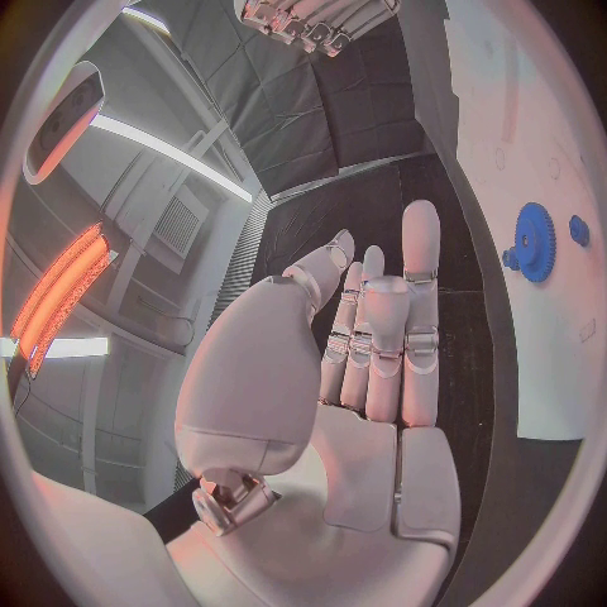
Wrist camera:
**Which of the spot at <253, 251> and the spot at <338, 162> is at the greater distance from the camera?
(A) the spot at <338, 162>
(B) the spot at <253, 251>**
B

**If I drew a straight line from the spot at <338, 162> to the spot at <259, 115>, how long would it be?
(A) 64.0 centimetres
(B) 207.9 centimetres
(C) 374.6 centimetres
(D) 115.3 centimetres**
A

**Which has the larger depth value, the spot at <455, 357> or the spot at <173, 171>?
(A) the spot at <455, 357>
(B) the spot at <173, 171>**
B

**Figure out whether the spot at <251, 258> or the spot at <259, 115> is nearer the camera.
(A) the spot at <251, 258>
(B) the spot at <259, 115>**
B

**Estimate the distance from the camera to the spot at <261, 151>.
(A) 111.8 centimetres
(B) 193.9 centimetres
(C) 64.5 centimetres
(D) 336.2 centimetres**
A

**How far off is the spot at <253, 251> from the spot at <251, 258>?
(A) 13.5 centimetres
(B) 6.4 centimetres
(C) 28.6 centimetres
(D) 3.0 centimetres**
B

